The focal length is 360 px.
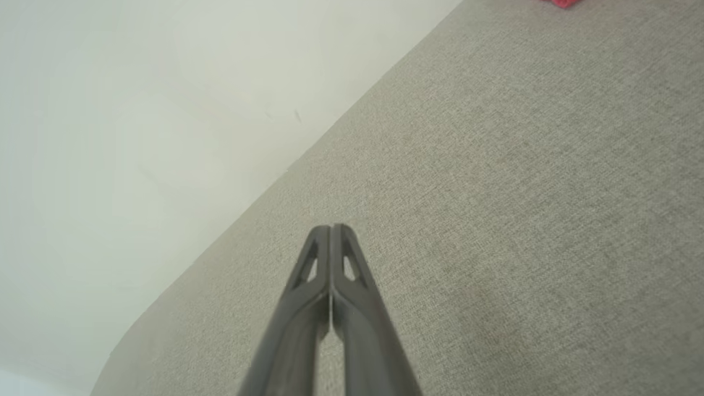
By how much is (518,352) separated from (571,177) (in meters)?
0.085

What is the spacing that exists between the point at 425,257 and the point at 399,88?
0.215 metres

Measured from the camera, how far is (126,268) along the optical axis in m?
0.762

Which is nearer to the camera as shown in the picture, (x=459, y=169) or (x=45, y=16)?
(x=459, y=169)

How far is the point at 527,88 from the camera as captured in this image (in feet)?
0.730

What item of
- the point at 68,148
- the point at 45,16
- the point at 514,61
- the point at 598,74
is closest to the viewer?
the point at 598,74

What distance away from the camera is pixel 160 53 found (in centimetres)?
54.8

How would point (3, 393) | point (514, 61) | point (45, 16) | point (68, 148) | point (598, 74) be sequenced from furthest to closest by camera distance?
point (3, 393) → point (68, 148) → point (45, 16) → point (514, 61) → point (598, 74)

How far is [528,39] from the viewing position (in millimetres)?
251

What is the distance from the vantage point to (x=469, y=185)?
0.685 feet

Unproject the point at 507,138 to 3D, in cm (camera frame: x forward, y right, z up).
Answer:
(20.9, 8.9, 3.4)

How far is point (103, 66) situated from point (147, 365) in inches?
17.83

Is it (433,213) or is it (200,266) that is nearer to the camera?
(433,213)

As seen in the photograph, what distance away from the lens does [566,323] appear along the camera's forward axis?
13.5cm

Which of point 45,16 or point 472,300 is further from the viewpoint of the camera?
point 45,16

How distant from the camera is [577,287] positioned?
14.0cm

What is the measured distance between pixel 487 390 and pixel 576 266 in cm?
6.2

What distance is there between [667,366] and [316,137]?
58.2 centimetres

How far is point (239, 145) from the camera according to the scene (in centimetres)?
63.6

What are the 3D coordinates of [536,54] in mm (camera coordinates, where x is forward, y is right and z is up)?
(236, 118, 92)

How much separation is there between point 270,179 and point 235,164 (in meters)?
0.069

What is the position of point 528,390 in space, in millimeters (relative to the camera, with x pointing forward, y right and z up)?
(131, 68, -73)

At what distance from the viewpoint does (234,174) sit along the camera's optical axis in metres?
0.666
